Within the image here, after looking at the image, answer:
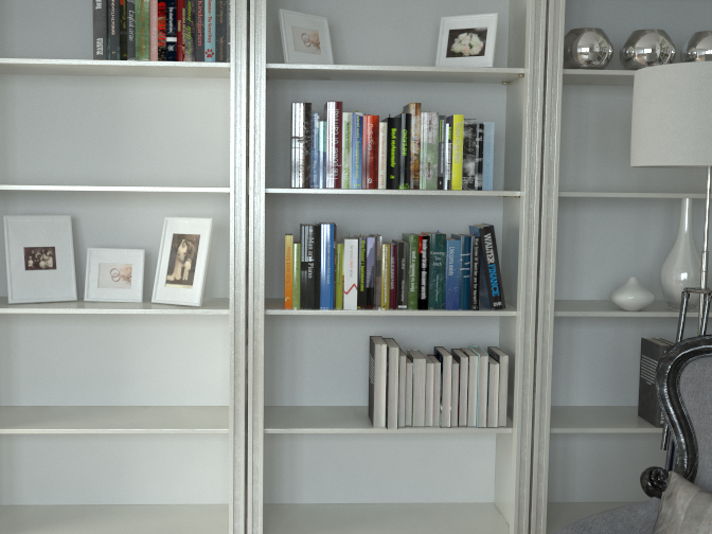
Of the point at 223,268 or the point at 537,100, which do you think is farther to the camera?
the point at 223,268

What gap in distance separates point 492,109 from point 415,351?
0.93 metres

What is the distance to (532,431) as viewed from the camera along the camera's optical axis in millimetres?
3242

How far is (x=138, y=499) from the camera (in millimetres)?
3504

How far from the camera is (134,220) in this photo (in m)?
3.41

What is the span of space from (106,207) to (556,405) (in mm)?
1845

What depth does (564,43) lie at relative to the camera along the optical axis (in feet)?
10.5

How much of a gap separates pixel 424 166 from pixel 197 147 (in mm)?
842

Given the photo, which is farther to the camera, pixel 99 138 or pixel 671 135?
pixel 99 138

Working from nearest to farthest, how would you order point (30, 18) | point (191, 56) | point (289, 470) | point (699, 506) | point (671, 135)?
point (699, 506)
point (671, 135)
point (191, 56)
point (30, 18)
point (289, 470)

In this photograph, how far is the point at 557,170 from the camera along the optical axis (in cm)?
314

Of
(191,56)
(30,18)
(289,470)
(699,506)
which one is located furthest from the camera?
(289,470)

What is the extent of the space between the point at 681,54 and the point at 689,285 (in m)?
0.79

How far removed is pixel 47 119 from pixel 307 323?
1201mm

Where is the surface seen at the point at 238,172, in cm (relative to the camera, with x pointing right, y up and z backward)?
(-38, 31, -306)

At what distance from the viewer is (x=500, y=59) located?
11.4 ft

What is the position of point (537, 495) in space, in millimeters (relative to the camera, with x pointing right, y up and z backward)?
(623, -784, -3244)

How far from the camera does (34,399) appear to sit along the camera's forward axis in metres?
3.44

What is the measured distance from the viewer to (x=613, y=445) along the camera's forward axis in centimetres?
364

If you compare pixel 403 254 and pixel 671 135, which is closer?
pixel 671 135

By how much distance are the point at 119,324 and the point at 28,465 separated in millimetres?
631

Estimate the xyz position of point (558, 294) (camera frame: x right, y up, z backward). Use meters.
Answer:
(0.76, -0.10, -3.57)

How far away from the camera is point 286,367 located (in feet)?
11.5
